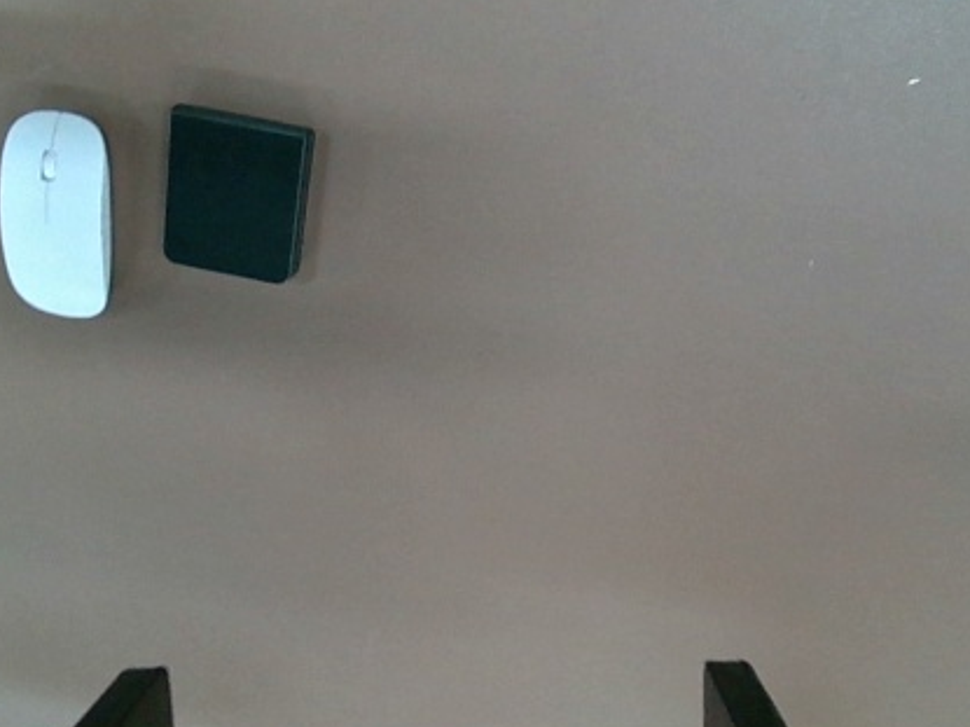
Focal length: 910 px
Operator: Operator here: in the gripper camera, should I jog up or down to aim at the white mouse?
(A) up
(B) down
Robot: A
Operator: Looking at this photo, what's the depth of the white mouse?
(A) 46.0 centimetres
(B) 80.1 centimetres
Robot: A
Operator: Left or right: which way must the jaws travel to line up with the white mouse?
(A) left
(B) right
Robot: A
